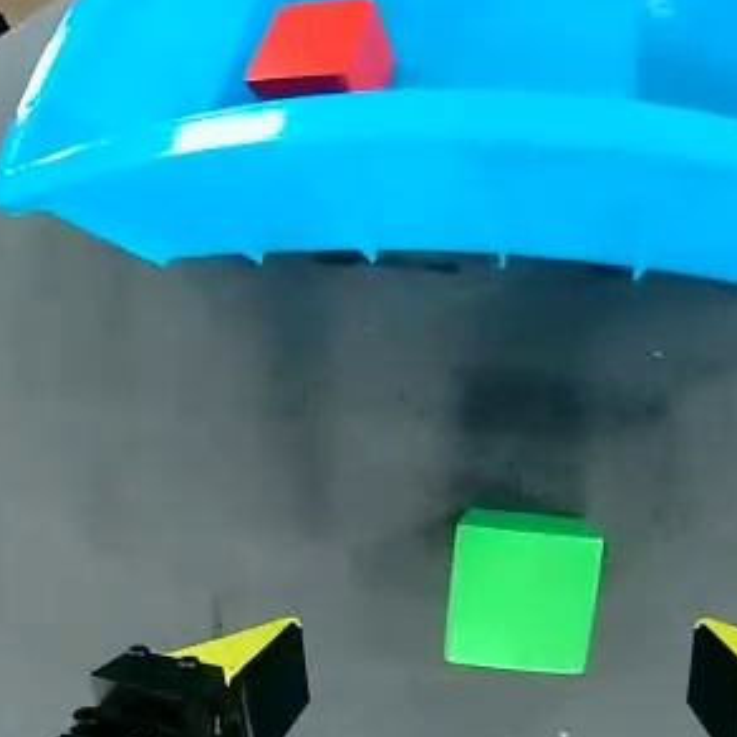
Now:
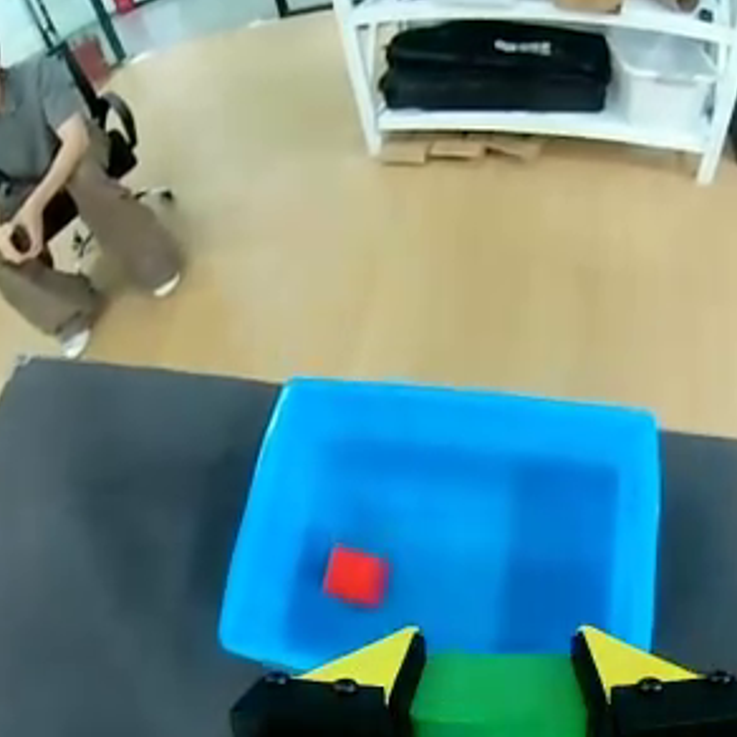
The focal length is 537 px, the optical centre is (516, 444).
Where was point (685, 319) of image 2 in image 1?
hidden
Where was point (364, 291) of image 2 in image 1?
hidden
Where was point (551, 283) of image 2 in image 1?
hidden
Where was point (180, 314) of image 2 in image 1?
hidden
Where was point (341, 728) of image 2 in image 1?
on the gripper
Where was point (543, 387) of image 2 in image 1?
hidden
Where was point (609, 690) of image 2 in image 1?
on the gripper
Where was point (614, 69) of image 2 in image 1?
out of view
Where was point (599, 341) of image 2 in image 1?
hidden
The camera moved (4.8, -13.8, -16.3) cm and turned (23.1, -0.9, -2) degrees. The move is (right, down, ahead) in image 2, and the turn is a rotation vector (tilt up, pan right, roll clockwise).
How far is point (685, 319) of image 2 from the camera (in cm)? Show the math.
Same point in image 1: hidden, so can't triangulate
Estimated depth ≈ 130.7 cm
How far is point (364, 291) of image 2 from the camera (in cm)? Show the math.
Same point in image 1: hidden, so can't triangulate
Estimated depth ≈ 136.5 cm
